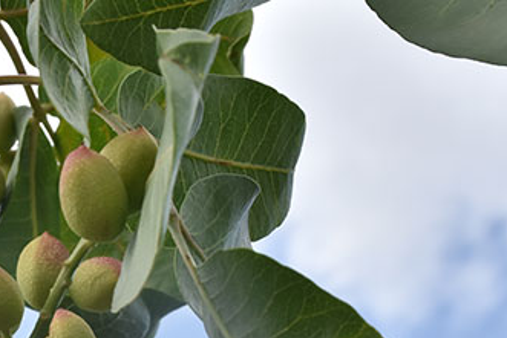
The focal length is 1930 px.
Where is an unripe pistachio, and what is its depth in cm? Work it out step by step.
Location: (92, 196)
Opposite edges: (78, 147), (106, 240)
Size in pixels = √((106 − 78)² + (240 − 147)²) = 97 px
True size ≈ 2.2 cm
Depth = focal length × true size ÷ size in pixels = 1930 × 2.2 ÷ 97 = 43.8 cm
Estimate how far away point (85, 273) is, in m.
0.458
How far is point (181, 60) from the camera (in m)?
0.380
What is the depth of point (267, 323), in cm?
43.2
